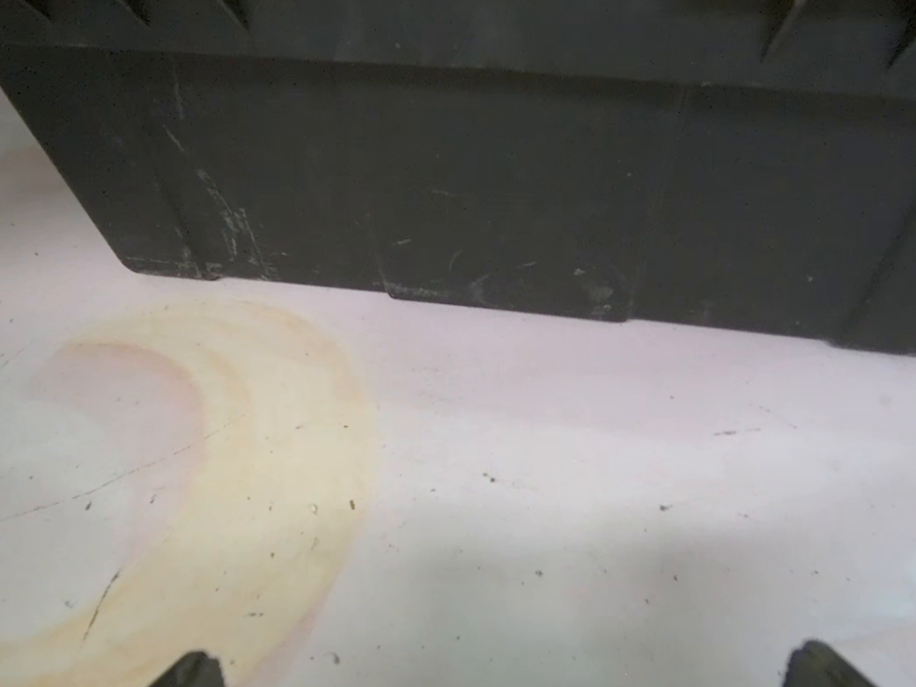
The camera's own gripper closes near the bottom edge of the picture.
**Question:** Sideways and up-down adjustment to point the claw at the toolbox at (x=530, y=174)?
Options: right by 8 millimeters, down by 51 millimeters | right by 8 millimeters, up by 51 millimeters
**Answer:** right by 8 millimeters, up by 51 millimeters

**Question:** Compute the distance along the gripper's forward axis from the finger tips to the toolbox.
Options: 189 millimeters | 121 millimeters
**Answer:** 121 millimeters

